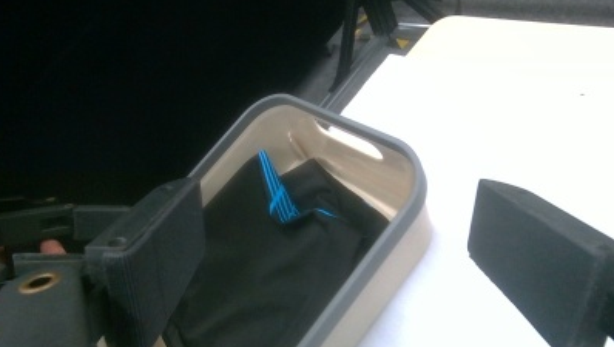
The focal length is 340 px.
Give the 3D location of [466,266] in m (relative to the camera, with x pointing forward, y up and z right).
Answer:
(0.248, -0.069, 0.118)

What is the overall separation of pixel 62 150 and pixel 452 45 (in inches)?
37.64

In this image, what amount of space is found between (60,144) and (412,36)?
1310 mm

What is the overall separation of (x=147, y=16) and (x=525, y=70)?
907mm

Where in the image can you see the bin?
(409,178)

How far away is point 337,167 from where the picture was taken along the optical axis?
334 mm

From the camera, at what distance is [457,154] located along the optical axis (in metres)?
0.297

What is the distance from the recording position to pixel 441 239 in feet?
0.872

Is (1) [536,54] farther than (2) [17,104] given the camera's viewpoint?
No

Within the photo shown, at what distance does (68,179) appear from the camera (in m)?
0.915

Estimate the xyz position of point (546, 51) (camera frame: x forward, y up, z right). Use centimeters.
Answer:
(33.4, 12.2, 24.1)

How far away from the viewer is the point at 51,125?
840 mm

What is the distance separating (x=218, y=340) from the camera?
271 millimetres

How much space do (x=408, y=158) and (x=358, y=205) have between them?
8.8 cm

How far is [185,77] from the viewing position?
1.040m

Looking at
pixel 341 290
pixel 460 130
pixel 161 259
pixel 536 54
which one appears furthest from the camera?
pixel 536 54

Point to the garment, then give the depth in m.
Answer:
(272, 247), 0.304 m

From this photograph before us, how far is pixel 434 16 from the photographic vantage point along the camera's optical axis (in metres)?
1.268

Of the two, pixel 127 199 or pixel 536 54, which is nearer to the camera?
pixel 536 54
